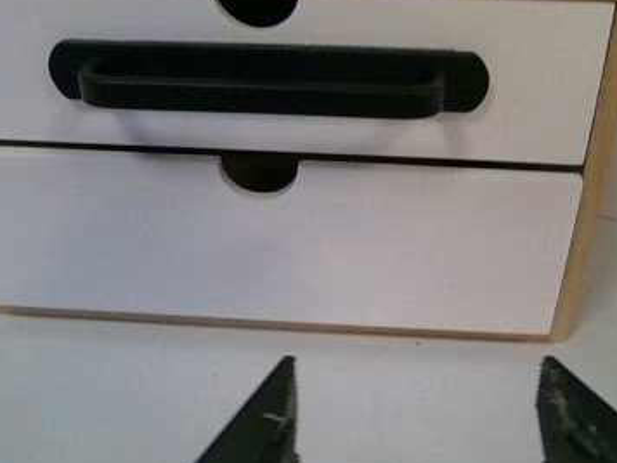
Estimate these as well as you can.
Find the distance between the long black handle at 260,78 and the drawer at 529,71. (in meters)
0.121 meters
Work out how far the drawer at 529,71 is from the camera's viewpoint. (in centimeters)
31.3 centimeters
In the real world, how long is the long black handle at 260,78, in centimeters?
20.3 centimeters
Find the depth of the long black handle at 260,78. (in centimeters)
29.7 centimeters
